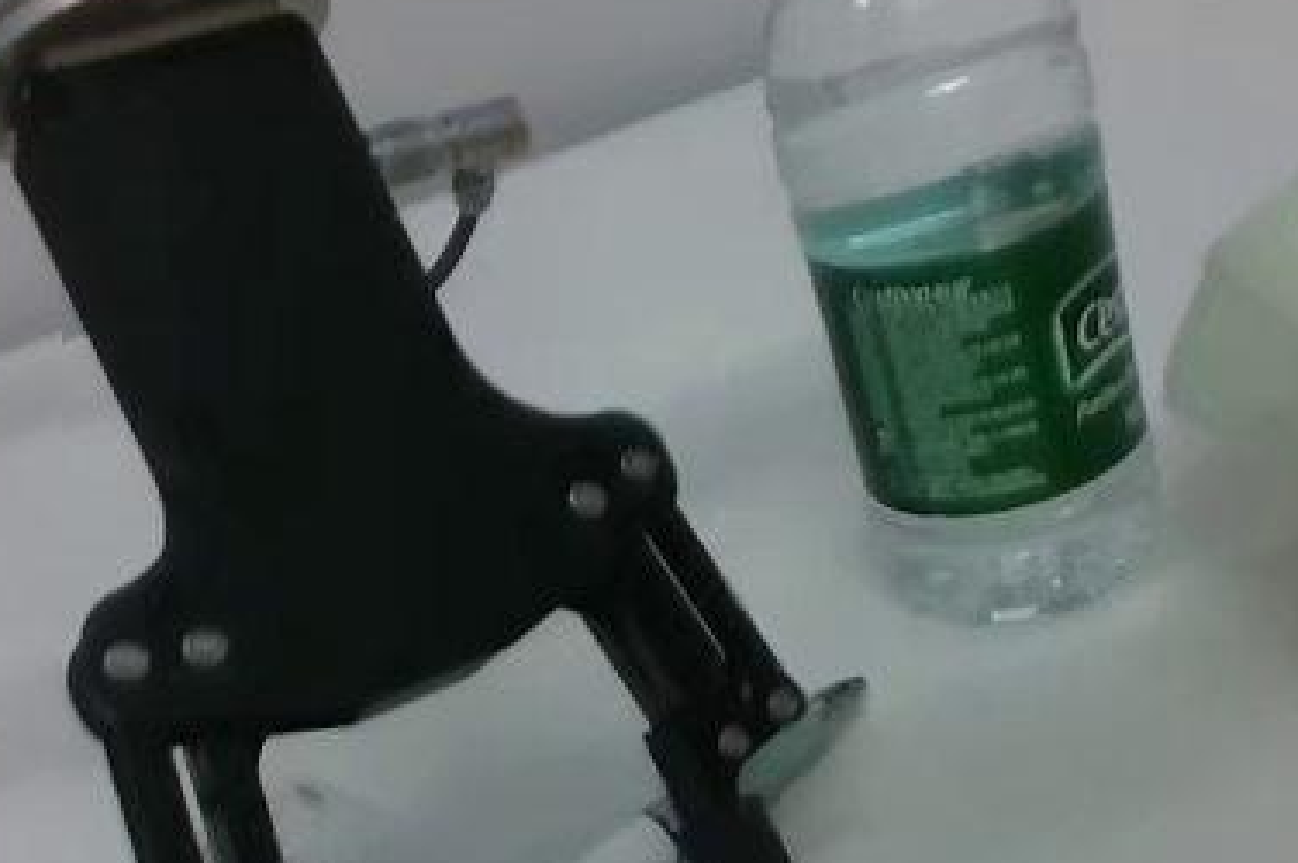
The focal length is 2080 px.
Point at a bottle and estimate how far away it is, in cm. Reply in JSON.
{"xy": [937, 129], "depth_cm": 37.5}
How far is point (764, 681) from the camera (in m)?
0.309
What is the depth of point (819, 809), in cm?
39.1
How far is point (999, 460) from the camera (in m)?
0.402
